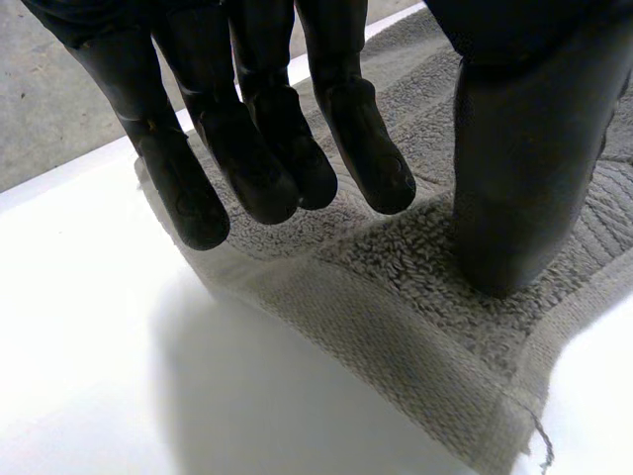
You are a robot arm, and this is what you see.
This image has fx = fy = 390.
From where the picture was taken, the surface at (10,131) is about 51.4 cm away.
From the surface at (40,27) to the surface at (45,100) it is 9.0 cm.
Going straight from the surface at (72,114) to the surface at (52,159) covers 7.1 cm.
The surface at (10,131) and the surface at (16,142) are 1.5 cm apart.
The surface at (40,27) appears at a camera distance of 50.0 cm.
